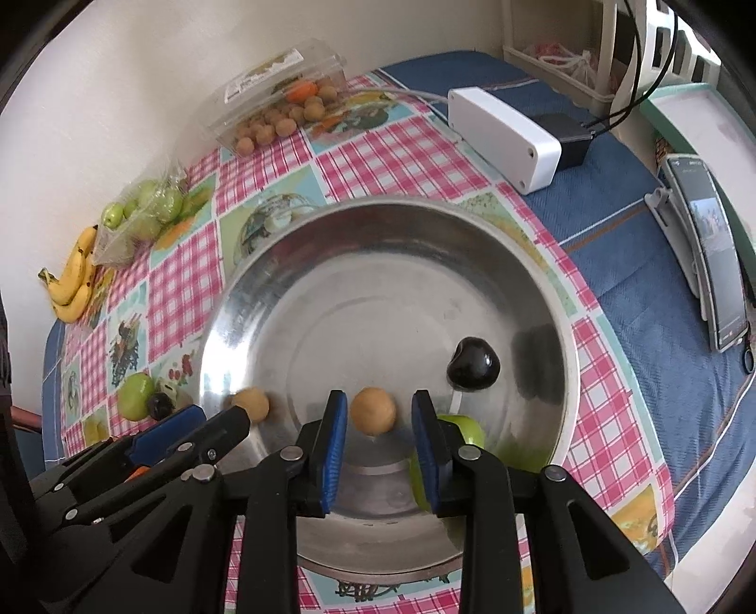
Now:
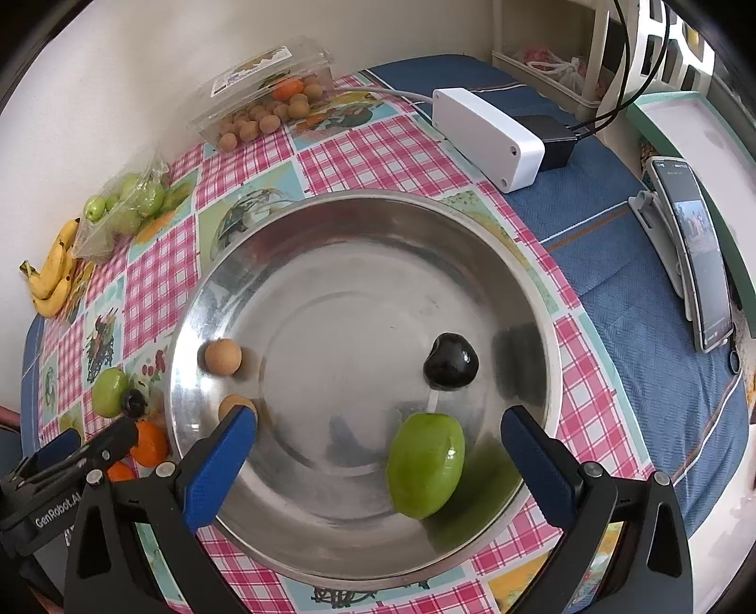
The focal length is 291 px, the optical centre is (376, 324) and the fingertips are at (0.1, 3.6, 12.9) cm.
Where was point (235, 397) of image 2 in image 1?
[262, 401]
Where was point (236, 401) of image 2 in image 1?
[264, 406]
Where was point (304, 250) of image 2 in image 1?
[328, 256]
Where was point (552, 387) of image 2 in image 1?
[569, 388]
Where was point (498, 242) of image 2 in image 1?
[517, 246]
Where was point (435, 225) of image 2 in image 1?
[455, 230]
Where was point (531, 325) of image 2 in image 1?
[549, 327]
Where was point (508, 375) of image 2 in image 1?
[527, 377]
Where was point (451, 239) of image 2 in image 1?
[472, 243]
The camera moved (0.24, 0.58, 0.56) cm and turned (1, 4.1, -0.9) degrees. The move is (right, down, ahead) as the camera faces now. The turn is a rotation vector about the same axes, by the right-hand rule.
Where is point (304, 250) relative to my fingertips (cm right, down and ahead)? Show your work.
Match in image 1: (328, 256)
Lens distortion: small
Corrected for the turn = (328, 256) rotated by (-1, -4.1, 0.9) degrees = (308, 259)
Shift in y = 259 − 250 = 9 px, too small to triangulate
Depth by eye ≈ 19.9 cm
Right of the camera ≈ -5.2 cm
Down from the camera ≈ -5.3 cm
From the fingertips = (right, down, depth) − fingertips = (-5.2, -5.3, 19.9) − (0.1, 3.6, 12.9) = (-5.3, -8.9, 7.0) cm
Between the fingers? no
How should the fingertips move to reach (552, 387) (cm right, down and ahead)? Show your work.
Match in image 1: (569, 388)
Lens distortion: too large to triangulate
Depth by eye ≈ 11.8 cm
Right of the camera ≈ 8.4 cm
Down from the camera ≈ 3.0 cm
From the fingertips = (right, down, depth) − fingertips = (8.4, 3.0, 11.8) − (0.1, 3.6, 12.9) = (8.3, -0.6, -1.1) cm
Between the fingers? no
